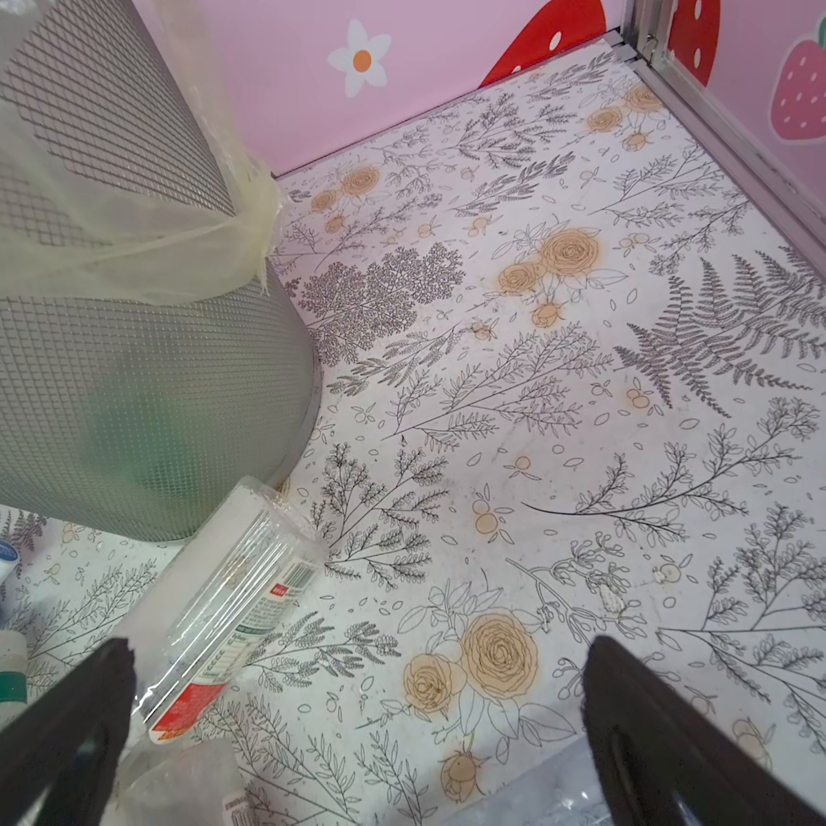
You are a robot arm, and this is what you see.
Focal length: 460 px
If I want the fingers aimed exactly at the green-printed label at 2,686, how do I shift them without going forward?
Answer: left by 22.8 cm, then down by 20.0 cm
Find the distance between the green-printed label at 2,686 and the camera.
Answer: 29.8 cm
